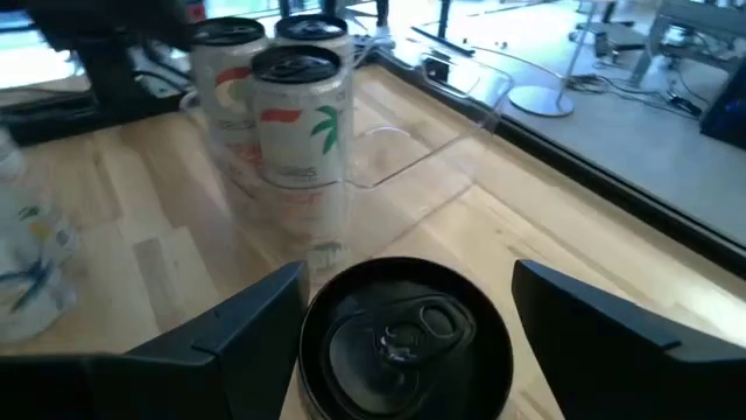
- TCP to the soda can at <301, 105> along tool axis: 12 cm
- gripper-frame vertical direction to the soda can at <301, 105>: up
